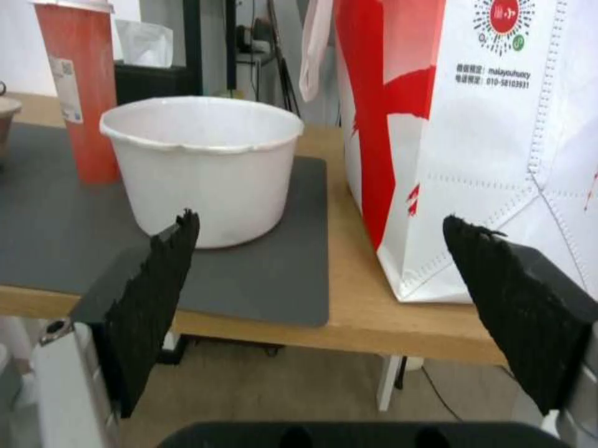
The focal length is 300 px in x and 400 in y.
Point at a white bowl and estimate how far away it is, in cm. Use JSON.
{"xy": [204, 154], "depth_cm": 27.9}
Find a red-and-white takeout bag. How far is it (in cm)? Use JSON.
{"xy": [470, 95], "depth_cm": 24.1}
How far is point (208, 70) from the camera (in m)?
1.20
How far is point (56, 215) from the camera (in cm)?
36.5
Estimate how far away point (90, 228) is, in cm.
34.9
